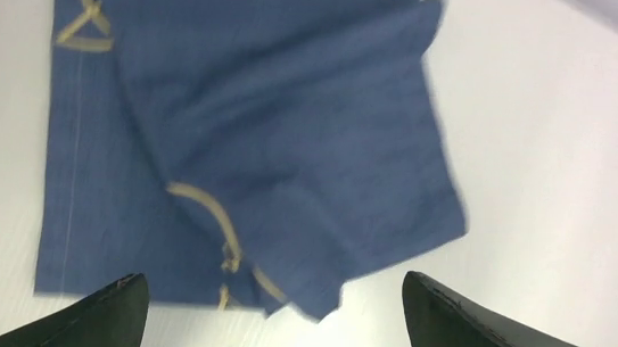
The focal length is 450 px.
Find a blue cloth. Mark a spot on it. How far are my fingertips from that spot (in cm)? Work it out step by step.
Where the fingertips would meet: pixel (273, 282), depth ≈ 14.9 cm
Blue cloth: pixel (269, 82), depth ≈ 34.1 cm
Ahead = object depth − fingertip depth = 34.1 − 14.9 = 19.2 cm
Right of the fingertips ≈ -0.2 cm
Down from the fingertips ≈ -12.9 cm
Straight-line distance = √(ahead² + right² + down²) = √(19.2² + (-0.2)² + (-12.9)²) = 23.1 cm
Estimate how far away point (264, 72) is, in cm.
33.7
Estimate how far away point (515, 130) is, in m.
0.40
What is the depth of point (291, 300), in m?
0.32
